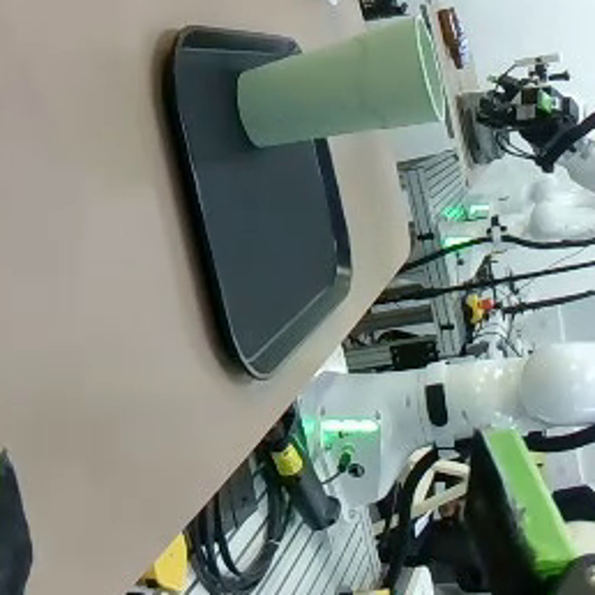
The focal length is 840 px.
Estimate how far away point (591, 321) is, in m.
2.567
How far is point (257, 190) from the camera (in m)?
0.690
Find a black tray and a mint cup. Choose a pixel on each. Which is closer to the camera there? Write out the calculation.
Black tray: at (266, 213), depth ≈ 69.4 cm
Mint cup: at (365, 84), depth ≈ 62.3 cm
Comparison: 62.3 < 69.4
Answer: mint cup
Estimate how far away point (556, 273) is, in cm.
269.5
